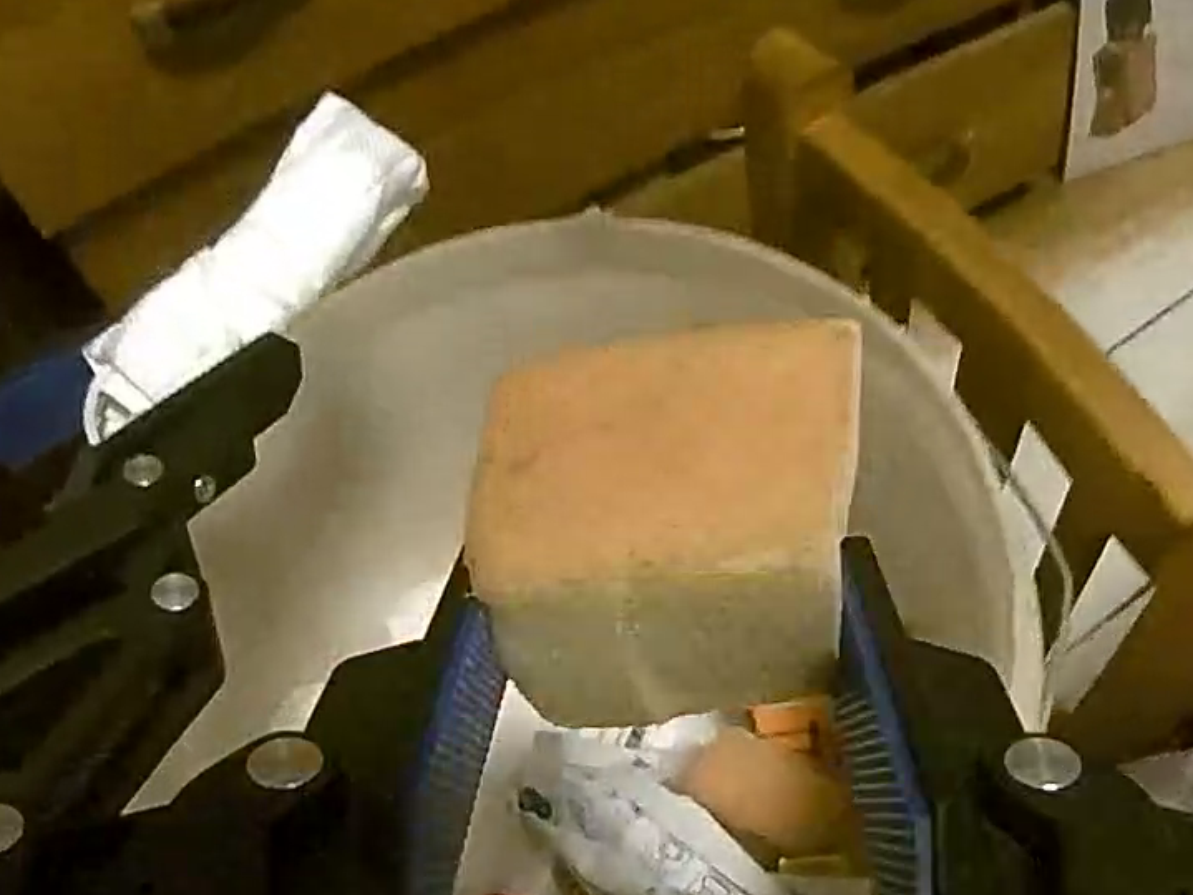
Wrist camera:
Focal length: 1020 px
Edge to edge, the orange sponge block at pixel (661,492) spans 4.3 centimeters.
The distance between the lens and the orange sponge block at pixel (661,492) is 11.2 centimeters.
